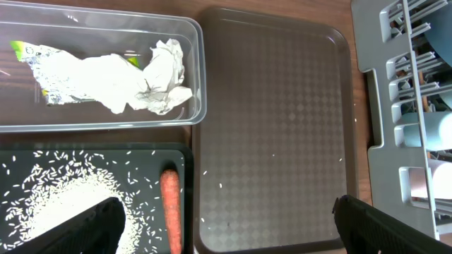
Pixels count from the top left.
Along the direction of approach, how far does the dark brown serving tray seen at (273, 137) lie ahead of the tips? Around 28.0 centimetres.
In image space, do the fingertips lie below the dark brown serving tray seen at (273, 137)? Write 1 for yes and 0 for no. 1.
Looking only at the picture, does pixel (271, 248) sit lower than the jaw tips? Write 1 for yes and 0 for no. 1.
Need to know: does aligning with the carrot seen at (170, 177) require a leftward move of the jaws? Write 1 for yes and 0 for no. 1
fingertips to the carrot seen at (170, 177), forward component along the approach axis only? Around 18.7 centimetres.
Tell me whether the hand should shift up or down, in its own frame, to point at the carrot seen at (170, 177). Down.
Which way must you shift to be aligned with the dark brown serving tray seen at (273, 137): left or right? Right.
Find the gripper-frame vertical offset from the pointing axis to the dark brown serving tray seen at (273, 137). Down 12.0 centimetres.
